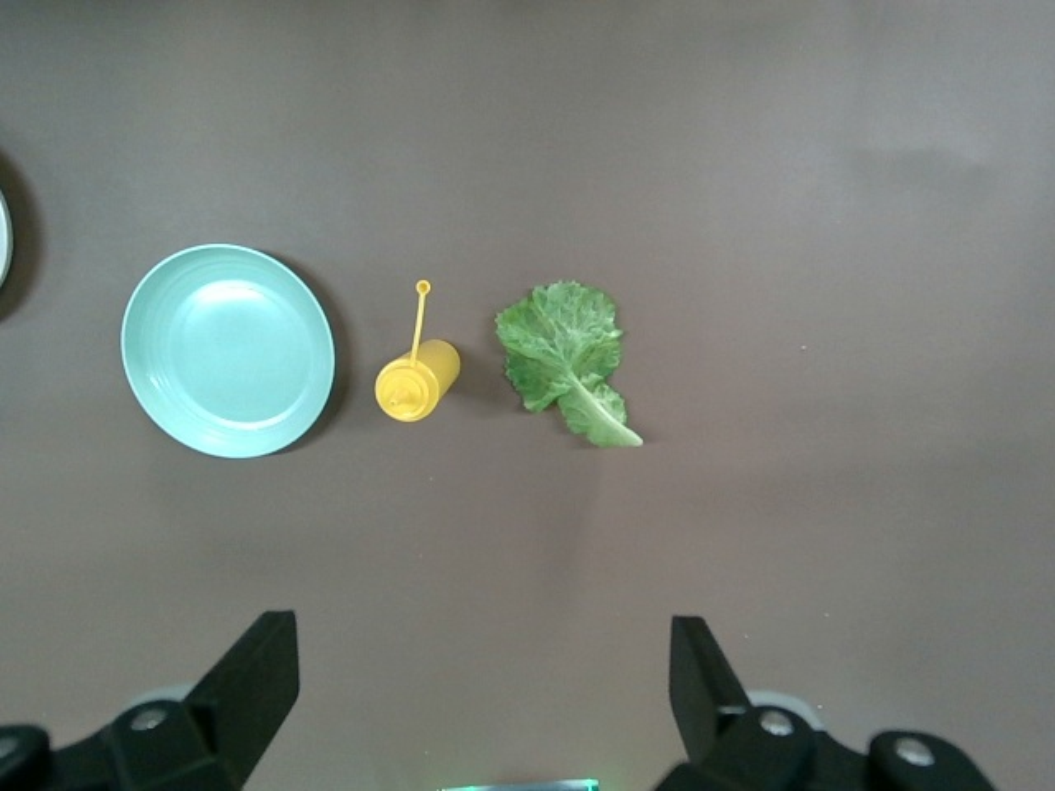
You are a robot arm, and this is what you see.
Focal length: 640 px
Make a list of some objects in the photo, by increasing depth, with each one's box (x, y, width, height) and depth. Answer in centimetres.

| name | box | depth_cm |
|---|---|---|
| yellow plastic bottle | [376, 280, 84, 142] | 46.2 |
| green lettuce leaf | [496, 282, 147, 165] | 58.9 |
| turquoise plate | [122, 244, 213, 214] | 60.6 |

